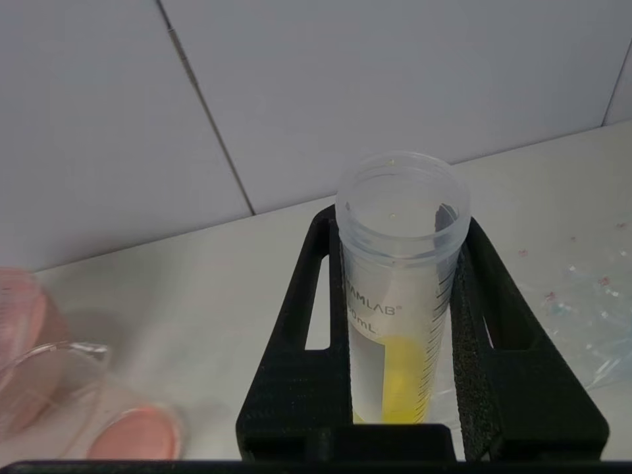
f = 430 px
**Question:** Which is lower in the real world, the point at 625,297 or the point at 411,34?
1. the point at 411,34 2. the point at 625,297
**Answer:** 2.

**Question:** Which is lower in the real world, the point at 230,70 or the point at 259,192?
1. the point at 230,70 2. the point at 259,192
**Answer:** 2.

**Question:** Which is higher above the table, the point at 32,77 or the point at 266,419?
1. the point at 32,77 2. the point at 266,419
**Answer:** 2.

